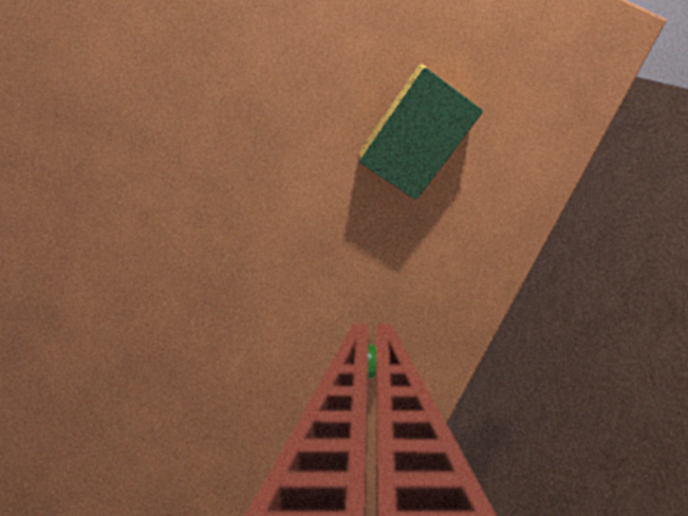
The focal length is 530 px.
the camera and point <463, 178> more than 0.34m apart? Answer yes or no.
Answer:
yes
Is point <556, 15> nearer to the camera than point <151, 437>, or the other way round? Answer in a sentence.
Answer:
Point <556, 15> is nearer the lens.
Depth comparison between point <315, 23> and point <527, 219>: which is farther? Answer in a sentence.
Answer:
Point <527, 219> is further.
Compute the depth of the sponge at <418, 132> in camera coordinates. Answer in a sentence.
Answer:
The sponge at <418, 132> sits about 0.412m away.
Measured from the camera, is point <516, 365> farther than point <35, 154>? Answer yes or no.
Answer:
yes
